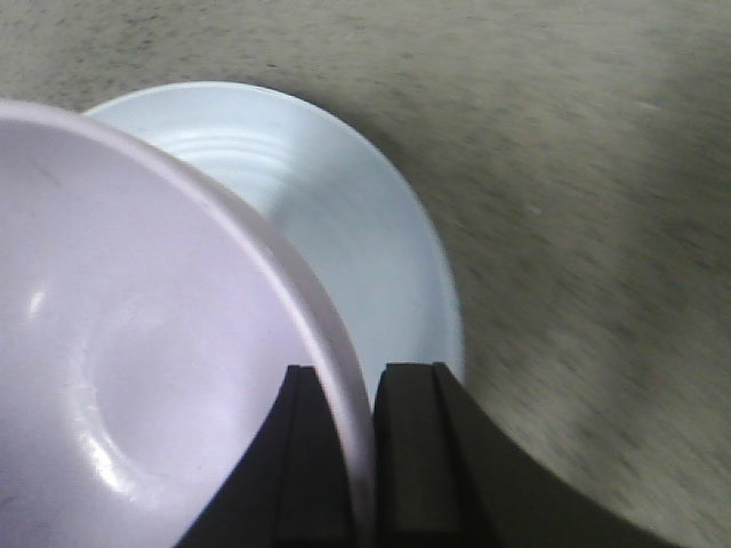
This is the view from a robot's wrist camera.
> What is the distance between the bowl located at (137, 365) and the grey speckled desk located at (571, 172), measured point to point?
approximately 19.0 centimetres
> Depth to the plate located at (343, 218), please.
approximately 24.3 centimetres
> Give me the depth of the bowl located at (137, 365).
approximately 15.4 centimetres
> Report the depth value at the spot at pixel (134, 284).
approximately 14.8 centimetres
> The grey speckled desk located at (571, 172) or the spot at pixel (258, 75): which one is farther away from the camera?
the spot at pixel (258, 75)
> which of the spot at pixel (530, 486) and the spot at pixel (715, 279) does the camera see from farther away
the spot at pixel (715, 279)
